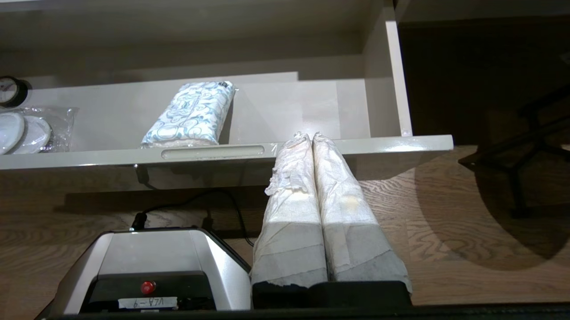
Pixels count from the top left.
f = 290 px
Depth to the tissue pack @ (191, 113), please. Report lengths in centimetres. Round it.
45
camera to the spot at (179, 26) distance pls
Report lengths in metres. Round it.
0.53
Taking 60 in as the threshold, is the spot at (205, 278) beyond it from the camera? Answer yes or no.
no
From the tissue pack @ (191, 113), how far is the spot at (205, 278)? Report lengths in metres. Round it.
0.38
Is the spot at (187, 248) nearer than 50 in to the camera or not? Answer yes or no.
yes
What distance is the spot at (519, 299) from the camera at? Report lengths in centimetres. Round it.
82
